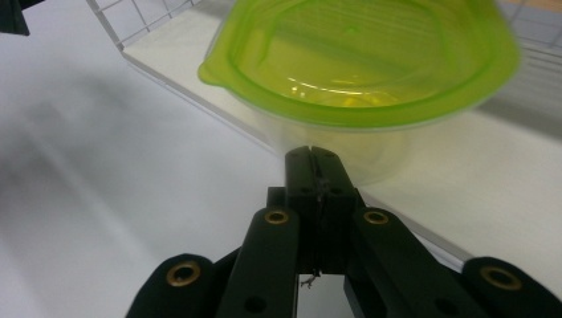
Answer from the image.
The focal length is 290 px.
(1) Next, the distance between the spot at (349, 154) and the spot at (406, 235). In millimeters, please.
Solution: 74 millimeters
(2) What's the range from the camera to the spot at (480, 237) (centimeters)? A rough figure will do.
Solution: 12 centimeters
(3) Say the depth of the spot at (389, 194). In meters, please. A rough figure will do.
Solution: 0.13 meters
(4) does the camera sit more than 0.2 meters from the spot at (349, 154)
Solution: Nope
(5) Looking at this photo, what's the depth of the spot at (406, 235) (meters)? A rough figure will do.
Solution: 0.06 meters
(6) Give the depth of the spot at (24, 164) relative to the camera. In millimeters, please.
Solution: 190 millimeters
